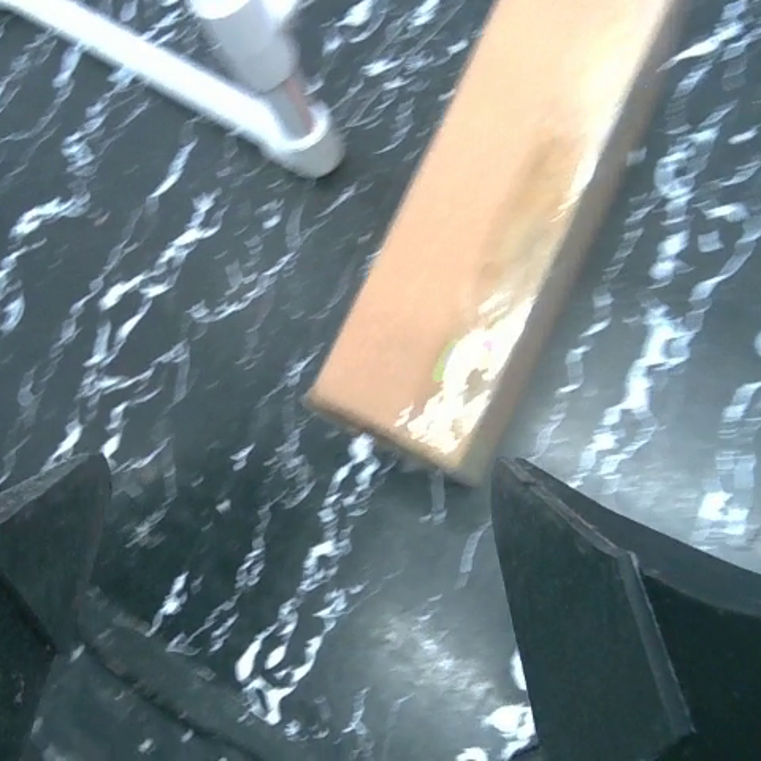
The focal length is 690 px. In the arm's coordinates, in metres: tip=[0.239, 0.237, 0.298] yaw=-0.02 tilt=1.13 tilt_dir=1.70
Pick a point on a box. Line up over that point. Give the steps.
Box: pixel (430, 363)
Going straight down, the gripper lands at: (452, 521)
Error right in the image ≈ 0.017 m (measured in the arm's xy plane; from this camera angle, the point appears left of the landing spot)
Error up in the image ≈ 0.047 m
Image right, in the arm's axes = (cos(yaw), sin(yaw)) = (cos(-0.02), sin(-0.02)) = (1.000, -0.020)
Image up, in the arm's axes = (-sin(yaw), cos(yaw)) = (0.020, 1.000)
Move = error right · image right + error up · image up = 0.017 · (1.000, -0.020) + 0.047 · (0.020, 1.000) = (0.018, 0.047) m
New position = tip + move = (0.239, 0.237) + (0.018, 0.047) = (0.257, 0.284) m
Distance to move = √(0.018² + 0.047²) = 0.050 m
Lined up to begin with (within 0.02 m)? 0.050 ≥ 0.02, so no
